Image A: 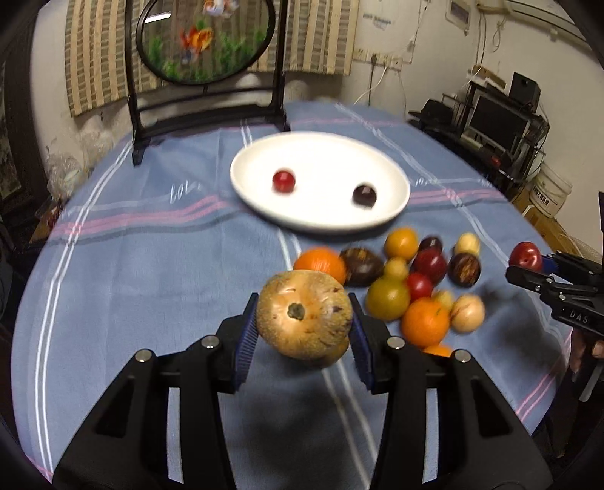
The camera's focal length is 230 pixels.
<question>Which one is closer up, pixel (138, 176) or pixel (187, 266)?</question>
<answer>Pretty sure it's pixel (187, 266).</answer>
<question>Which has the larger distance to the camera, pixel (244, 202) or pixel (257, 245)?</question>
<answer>The farther one is pixel (244, 202).</answer>
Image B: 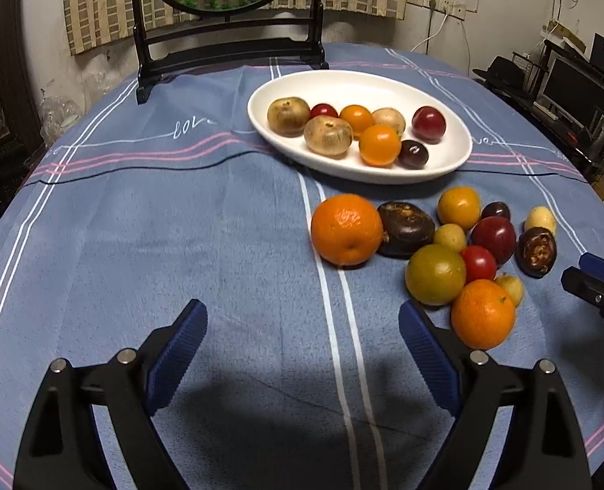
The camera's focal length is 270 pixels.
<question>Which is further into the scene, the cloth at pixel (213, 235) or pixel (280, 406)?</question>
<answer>It's the cloth at pixel (213, 235).</answer>
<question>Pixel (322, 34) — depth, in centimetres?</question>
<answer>I'd say 88.3 cm.</answer>
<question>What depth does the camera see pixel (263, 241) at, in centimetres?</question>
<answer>It's roughly 18.8 cm from the lens.</answer>
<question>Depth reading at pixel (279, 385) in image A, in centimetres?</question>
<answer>Approximately 14.7 cm.</answer>
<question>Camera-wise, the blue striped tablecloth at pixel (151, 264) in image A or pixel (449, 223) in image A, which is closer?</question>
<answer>The blue striped tablecloth at pixel (151, 264) in image A is nearer.</answer>
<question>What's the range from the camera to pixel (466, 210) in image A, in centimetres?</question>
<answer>Close to 32.3 cm.</answer>
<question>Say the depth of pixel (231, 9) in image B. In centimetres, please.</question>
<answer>Roughly 33.4 cm from the viewpoint.</answer>
